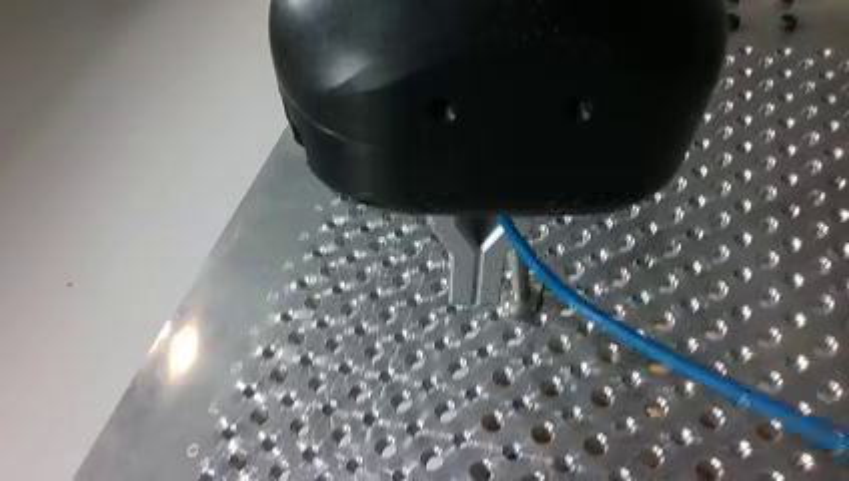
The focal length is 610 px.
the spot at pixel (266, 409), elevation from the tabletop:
0.0 cm
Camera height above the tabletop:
23.7 cm
